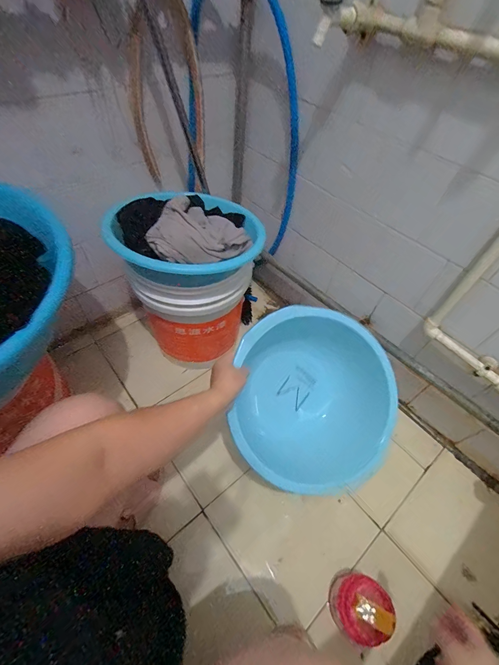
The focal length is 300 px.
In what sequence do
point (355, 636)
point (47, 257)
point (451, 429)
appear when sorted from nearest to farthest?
point (47, 257) < point (355, 636) < point (451, 429)

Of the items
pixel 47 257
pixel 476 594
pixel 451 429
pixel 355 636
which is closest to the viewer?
pixel 47 257

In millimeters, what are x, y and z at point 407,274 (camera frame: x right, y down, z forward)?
(377, -138, 710)

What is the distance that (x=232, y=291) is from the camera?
679 mm

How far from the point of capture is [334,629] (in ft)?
1.935

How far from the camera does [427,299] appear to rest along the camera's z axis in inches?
26.39

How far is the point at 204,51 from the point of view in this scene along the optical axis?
26.15 inches

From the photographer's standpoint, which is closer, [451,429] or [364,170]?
[364,170]

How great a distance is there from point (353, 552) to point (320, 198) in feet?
2.838

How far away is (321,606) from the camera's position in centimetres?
61.1

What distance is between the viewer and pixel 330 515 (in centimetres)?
71.8

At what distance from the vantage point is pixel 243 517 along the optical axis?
709mm

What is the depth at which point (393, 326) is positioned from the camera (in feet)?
2.499

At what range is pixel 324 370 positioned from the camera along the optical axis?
725mm

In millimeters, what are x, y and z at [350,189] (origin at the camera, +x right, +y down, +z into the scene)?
(246, -350, 728)

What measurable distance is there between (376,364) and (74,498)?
0.562 meters

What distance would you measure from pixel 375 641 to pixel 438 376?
53.9 cm

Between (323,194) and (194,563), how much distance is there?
92.8 centimetres

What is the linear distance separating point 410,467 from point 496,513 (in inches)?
8.47

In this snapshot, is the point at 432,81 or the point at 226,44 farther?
the point at 226,44

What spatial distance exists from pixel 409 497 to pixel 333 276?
24.02 inches

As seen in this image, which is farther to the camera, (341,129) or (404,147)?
(341,129)

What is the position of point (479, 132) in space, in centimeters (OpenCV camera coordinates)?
(37.2, -32.5, 48.3)
